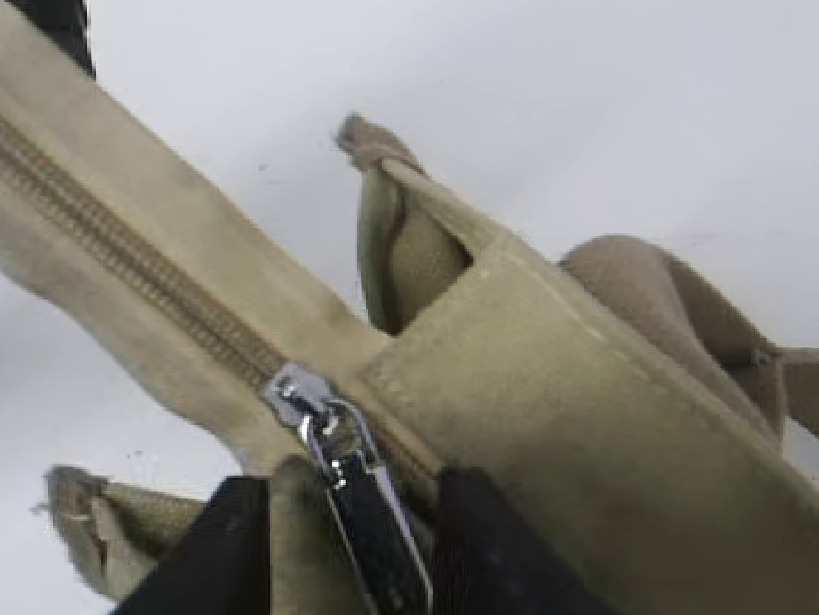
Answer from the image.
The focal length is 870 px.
Check the distance from my fingertips to the silver zipper slider. Answer in centimeters. Format: JSON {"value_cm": 0.5}
